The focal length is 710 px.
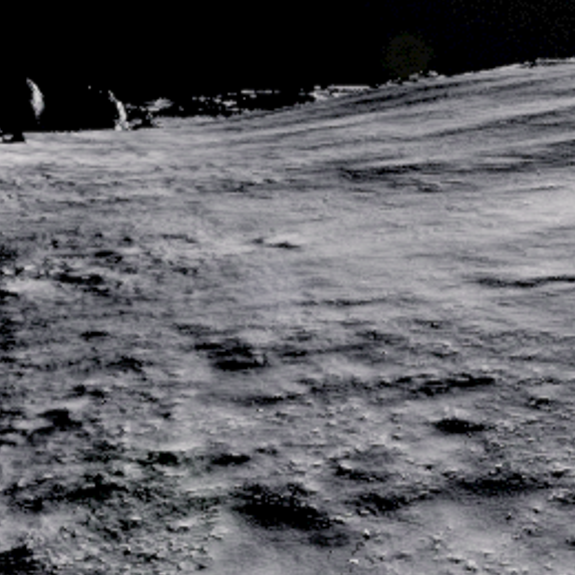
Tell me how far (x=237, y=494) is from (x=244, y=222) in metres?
16.2

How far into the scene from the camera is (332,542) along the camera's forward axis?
19.5ft

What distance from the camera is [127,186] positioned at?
1375 inches

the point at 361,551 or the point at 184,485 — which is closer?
the point at 361,551

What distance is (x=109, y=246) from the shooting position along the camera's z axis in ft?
72.4

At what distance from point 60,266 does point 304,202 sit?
8.27 metres

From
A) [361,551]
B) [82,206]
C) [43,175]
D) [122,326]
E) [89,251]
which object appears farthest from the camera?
[43,175]

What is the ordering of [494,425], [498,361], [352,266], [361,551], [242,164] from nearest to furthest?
[361,551]
[494,425]
[498,361]
[352,266]
[242,164]

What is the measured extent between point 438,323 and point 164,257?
1064cm

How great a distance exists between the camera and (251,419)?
8541 mm

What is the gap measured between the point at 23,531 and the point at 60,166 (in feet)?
145

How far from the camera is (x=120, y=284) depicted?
1724 centimetres

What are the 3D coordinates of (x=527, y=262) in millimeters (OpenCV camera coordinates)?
(4416, -507, 12739)

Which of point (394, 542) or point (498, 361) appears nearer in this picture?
point (394, 542)

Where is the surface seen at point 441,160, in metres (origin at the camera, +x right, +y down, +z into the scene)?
(6.76, -5.62, 29.97)

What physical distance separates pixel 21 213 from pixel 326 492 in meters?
27.0

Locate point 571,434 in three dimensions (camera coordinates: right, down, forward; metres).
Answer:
(2.63, 1.30, 6.63)

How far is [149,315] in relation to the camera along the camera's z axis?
46.7ft

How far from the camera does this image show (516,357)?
860cm

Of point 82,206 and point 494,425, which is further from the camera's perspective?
point 82,206

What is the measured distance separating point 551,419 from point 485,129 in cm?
3423

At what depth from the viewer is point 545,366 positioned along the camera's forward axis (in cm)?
818

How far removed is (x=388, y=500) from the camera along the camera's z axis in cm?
631
